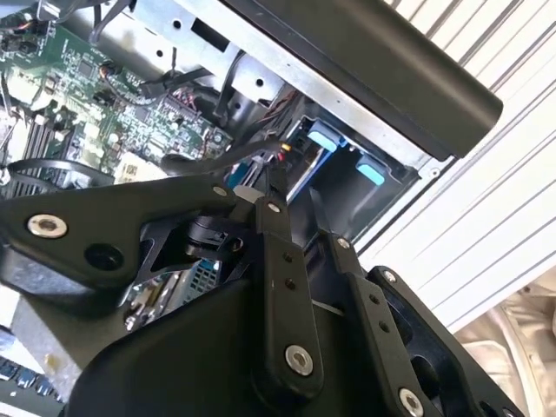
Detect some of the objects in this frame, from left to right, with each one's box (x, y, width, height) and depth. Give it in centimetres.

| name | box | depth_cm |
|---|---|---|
| green circuit board | [0, 25, 232, 148] | 30.7 |
| black cable | [8, 158, 106, 28] | 22.1 |
| black cable | [139, 68, 73, 31] | 28.4 |
| black cable | [214, 50, 31, 69] | 22.9 |
| beige fabric | [456, 268, 100, 149] | 58.6 |

